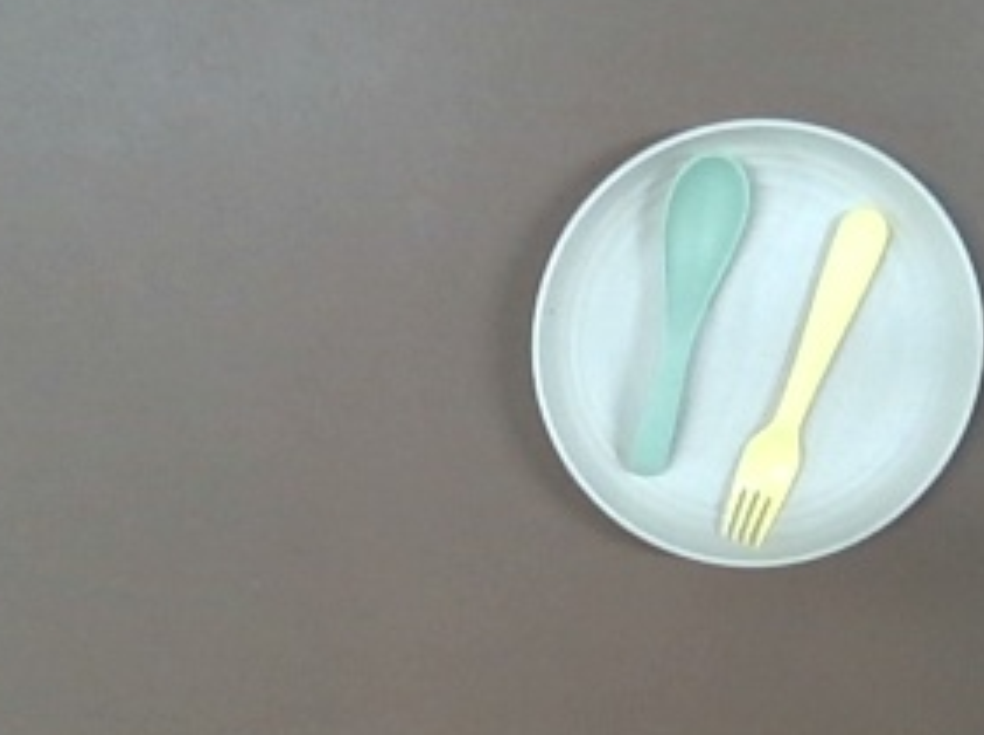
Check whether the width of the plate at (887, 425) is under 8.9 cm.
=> no
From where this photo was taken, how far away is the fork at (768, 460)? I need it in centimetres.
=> The fork at (768, 460) sits about 62.3 cm away.
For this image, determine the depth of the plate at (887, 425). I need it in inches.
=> Roughly 24.5 in.
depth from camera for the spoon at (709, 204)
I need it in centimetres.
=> Around 59.8 cm.
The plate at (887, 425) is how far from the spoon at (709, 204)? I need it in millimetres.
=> The distance is about 131 mm.
